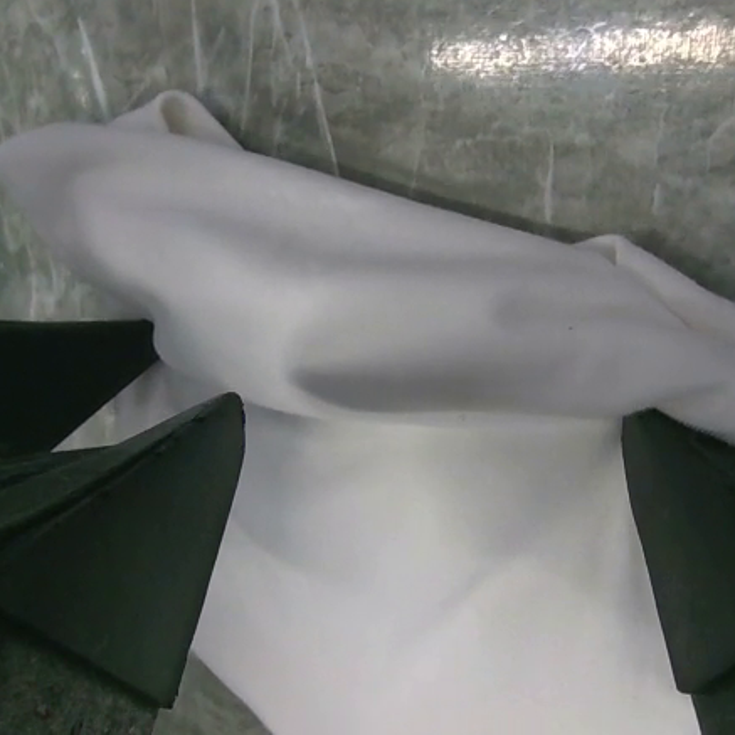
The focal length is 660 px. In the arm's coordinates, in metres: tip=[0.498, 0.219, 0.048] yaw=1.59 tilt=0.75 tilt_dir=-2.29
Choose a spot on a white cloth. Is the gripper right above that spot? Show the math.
White cloth: at (431, 574)
Where the gripper would land: (430, 410)
Gap right in the image ~ -0.008 m
Gap up in the image ~ -0.060 m
Image right, in the arm's axes = (cos(yaw), sin(yaw)) = (cos(1.59), sin(1.59)) = (-0.019, 1.000)
Image up, in the arm's axes = (-sin(yaw), cos(yaw)) = (-1.000, -0.019)
Move = gap right * image right + gap up * image up = -0.008 * (-0.019, 1.000) + (-0.060) * (-1.000, -0.019) = (0.060, -0.007) m
Target = tip + move = (0.498, 0.219) + (0.060, -0.007) = (0.558, 0.212) m
Distance to move = sqrt(0.060**2 + (-0.007)**2) = 0.060 m
Lined up (within 0.02 m)? 0.060 >= 0.02, so no
